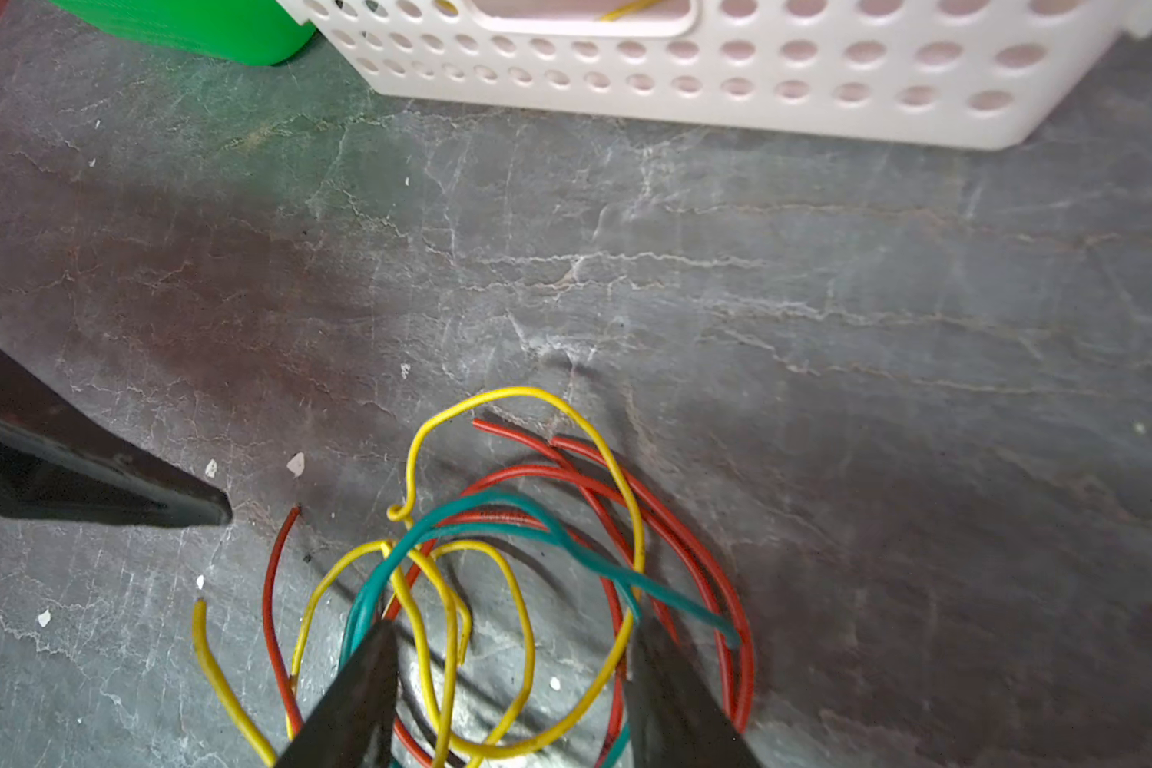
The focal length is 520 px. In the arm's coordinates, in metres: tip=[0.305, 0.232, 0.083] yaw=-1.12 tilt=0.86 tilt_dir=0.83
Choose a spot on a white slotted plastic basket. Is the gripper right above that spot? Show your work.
White slotted plastic basket: at (916, 26)
Where the gripper would land: (598, 613)
Offset right in the image ≈ 0.090 m
Offset up in the image ≈ 0.122 m
Image right, in the arm's axes = (cos(yaw), sin(yaw)) = (cos(-1.12), sin(-1.12)) = (0.436, -0.900)
Image up, in the arm's axes = (-sin(yaw), cos(yaw)) = (0.900, 0.436)
Move = offset right × image right + offset up × image up = 0.090 × (0.436, -0.900) + 0.122 × (0.900, 0.436) = (0.149, -0.028) m
Goal = tip + move = (0.305, 0.232) + (0.149, -0.028) = (0.454, 0.204) m
Length of the move = √(0.149² + (-0.028)²) = 0.152 m
Lined up (within 0.02 m)? 0.152 ≥ 0.02, so no
